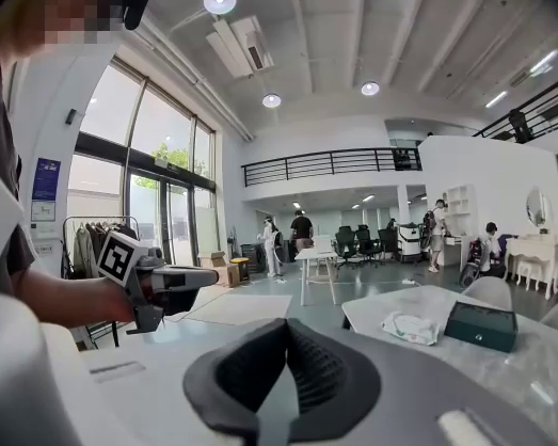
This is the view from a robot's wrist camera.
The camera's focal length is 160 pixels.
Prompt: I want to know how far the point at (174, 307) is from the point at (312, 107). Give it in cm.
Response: 687.3 cm.

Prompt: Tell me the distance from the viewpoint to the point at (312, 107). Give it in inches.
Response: 207.5 in.

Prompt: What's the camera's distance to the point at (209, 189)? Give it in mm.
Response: 4399 mm.

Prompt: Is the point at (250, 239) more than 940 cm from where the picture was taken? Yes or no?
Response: No.

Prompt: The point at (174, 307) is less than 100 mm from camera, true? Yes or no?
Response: No.

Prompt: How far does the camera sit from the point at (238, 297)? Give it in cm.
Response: 284.2 cm.

